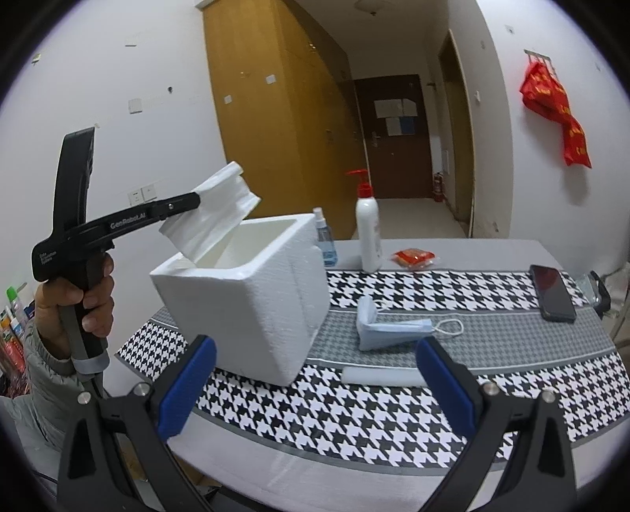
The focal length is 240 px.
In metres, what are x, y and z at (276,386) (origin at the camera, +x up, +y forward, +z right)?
(-0.150, 0.280, -0.049)

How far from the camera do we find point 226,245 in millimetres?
379

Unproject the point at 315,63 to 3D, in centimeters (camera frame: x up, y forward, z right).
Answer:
(182.6, 157.3, 0.5)

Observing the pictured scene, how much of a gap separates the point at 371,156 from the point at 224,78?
278.8cm

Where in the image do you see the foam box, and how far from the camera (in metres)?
(252,299), 0.208 metres

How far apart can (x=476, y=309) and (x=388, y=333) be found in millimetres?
174

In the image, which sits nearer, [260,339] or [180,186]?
[260,339]

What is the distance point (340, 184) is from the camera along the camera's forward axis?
2212 mm

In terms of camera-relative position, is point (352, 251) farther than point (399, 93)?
No

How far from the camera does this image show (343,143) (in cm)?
233.8

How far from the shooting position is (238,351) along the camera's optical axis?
10.26 inches

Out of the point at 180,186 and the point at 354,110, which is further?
the point at 354,110

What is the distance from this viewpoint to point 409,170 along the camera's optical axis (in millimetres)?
3409

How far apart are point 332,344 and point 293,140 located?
4.550ft

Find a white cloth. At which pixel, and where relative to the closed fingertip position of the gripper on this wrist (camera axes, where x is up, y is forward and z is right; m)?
(219,213), offset (0.100, 0.129, -0.112)

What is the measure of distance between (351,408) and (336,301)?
209 mm

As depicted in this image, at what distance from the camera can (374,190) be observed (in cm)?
378.7

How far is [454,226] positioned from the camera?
2.416 metres

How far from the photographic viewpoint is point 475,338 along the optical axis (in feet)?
0.890
